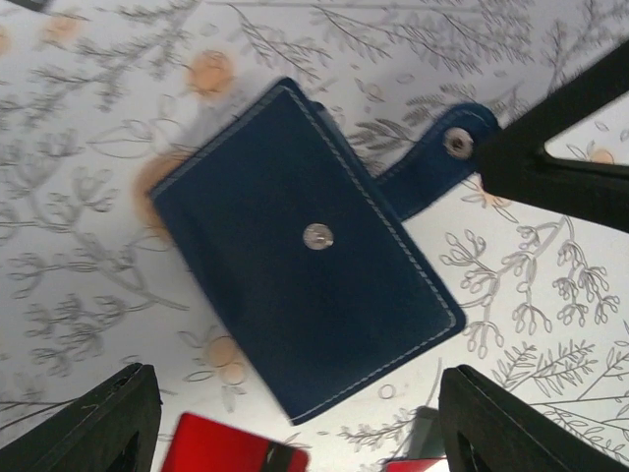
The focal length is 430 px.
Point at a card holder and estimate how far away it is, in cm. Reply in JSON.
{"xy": [298, 246], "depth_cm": 14.8}
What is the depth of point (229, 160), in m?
0.152
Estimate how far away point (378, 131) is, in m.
0.190
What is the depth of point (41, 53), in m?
0.181
